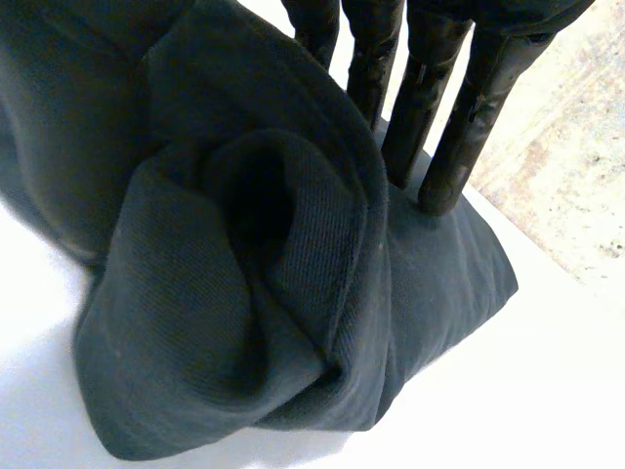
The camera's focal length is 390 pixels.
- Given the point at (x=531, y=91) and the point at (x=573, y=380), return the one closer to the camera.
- The point at (x=573, y=380).
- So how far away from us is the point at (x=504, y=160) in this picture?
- 26.1 inches.
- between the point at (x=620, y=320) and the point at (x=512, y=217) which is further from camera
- The point at (x=512, y=217).
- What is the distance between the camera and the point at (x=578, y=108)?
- 23.4 inches.
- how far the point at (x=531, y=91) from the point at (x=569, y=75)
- 2.1 inches.
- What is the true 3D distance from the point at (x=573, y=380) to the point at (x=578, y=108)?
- 19.7 inches.
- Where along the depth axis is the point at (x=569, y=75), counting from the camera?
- 23.6 inches.
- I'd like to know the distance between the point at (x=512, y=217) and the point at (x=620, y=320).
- 8.4 inches.
